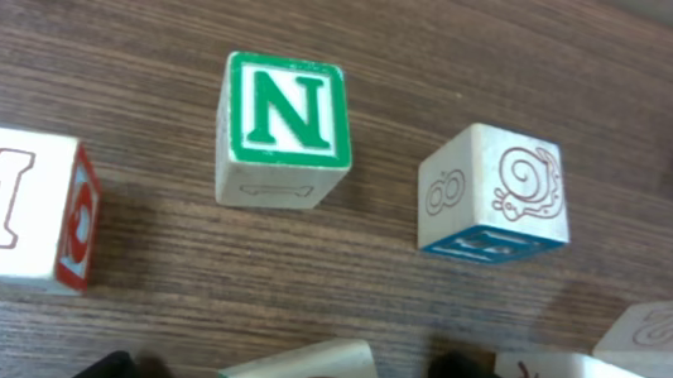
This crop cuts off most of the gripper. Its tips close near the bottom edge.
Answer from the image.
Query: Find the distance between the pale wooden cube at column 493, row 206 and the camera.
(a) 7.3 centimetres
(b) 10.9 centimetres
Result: (b) 10.9 centimetres
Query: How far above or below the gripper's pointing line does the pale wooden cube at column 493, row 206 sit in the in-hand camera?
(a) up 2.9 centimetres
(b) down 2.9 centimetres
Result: (a) up 2.9 centimetres
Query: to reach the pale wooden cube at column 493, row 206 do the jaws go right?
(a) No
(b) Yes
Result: (b) Yes
